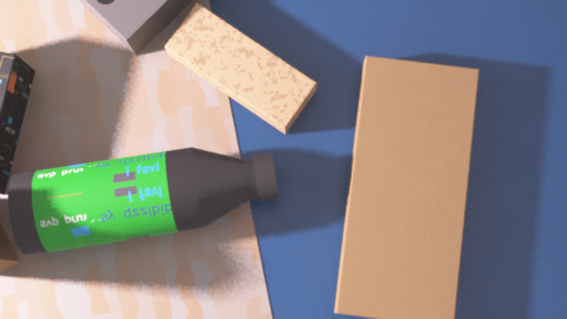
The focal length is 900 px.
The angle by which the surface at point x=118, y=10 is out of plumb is 90°.
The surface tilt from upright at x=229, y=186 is 63°.
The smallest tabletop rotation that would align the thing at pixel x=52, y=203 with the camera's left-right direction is 9°.
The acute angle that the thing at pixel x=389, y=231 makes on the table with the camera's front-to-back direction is 10°.
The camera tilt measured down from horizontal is 82°.
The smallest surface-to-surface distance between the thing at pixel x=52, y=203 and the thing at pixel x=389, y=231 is 46mm.
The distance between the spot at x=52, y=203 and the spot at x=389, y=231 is 216mm.
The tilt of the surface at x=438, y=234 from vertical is 90°.
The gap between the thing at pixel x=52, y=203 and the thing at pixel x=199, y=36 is 19mm.
